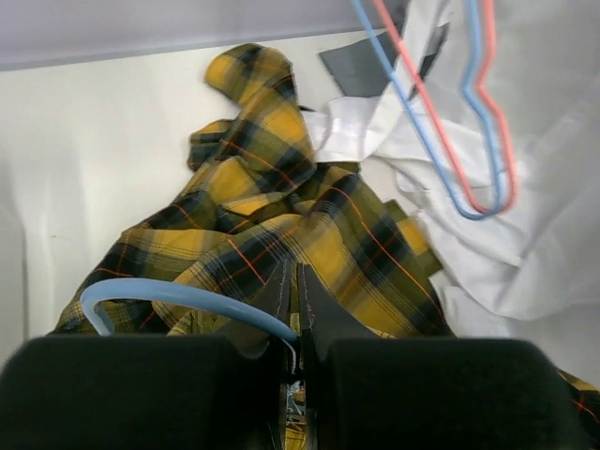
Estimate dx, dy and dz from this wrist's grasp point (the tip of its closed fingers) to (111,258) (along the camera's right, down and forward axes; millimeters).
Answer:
(-186, 10, 209)

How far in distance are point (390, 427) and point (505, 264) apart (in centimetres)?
55.7

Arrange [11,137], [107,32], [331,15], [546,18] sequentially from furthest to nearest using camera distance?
[331,15], [107,32], [11,137], [546,18]

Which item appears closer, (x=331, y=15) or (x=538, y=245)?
(x=538, y=245)

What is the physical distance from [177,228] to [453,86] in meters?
0.438

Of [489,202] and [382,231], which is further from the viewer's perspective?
[489,202]

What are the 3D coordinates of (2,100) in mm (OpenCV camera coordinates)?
(-420, -179, 508)

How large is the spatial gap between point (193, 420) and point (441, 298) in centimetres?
51.4

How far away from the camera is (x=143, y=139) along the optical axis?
52.0cm

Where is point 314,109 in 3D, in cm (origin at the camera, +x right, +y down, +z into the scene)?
(2.1, -19.3, 59.0)

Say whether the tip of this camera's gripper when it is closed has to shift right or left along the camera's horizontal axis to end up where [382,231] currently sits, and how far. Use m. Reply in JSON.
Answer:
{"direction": "right", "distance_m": 0.095}

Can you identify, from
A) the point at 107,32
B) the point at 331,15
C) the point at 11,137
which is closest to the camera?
the point at 11,137

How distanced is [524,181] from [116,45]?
650 millimetres

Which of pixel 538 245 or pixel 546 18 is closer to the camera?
pixel 546 18

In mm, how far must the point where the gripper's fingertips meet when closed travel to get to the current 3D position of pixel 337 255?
245

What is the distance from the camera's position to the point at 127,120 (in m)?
0.528

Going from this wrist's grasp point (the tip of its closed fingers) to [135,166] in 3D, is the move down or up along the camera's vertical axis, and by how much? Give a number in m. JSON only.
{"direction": "up", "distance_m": 0.105}

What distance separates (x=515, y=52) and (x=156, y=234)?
0.482m

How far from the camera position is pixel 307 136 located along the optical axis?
49.0 centimetres

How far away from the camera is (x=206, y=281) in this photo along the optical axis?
342mm

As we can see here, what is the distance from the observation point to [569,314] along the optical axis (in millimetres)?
458

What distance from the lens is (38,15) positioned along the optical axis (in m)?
0.497

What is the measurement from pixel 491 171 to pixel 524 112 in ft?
0.282

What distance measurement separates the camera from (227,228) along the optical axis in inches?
17.93

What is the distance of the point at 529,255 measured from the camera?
49.8 centimetres

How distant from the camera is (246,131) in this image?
1.604 feet

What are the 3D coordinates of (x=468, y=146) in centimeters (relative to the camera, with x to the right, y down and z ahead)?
(24.7, -12.1, 53.7)
